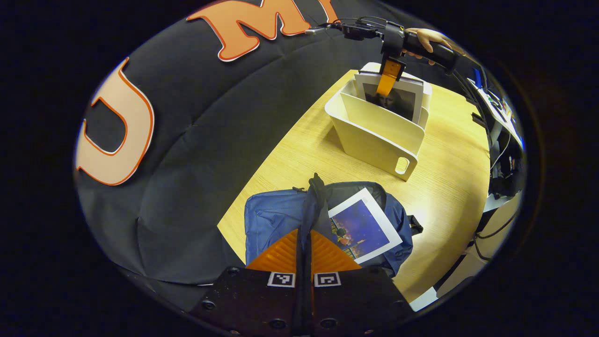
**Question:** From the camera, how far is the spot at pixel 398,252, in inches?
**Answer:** Its depth is about 8.8 in.

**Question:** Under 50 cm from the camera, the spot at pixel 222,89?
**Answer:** yes

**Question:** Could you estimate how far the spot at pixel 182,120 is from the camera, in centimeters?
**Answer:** That's 24.9 cm.

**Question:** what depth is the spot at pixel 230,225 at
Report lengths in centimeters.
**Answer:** About 49.6 cm.

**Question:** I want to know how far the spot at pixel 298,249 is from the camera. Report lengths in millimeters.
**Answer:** 102 mm.

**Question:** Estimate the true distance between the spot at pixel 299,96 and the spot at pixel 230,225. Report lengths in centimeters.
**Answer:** roughly 63.5 cm

